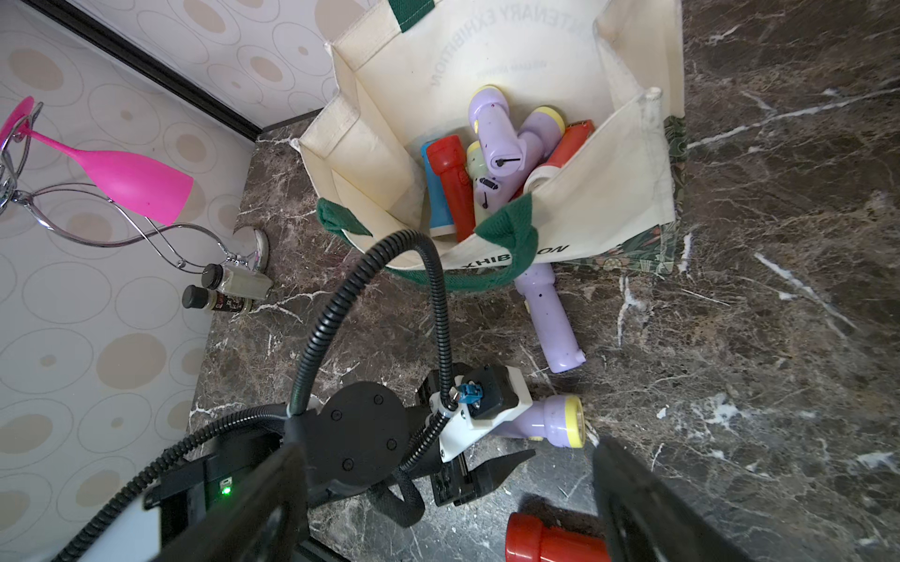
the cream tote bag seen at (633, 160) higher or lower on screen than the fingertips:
Higher.
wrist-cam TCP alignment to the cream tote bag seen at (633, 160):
Right 4.0 inches / up 2.5 inches.
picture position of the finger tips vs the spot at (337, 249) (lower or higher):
Lower.
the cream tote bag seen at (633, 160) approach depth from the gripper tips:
4.9 inches.
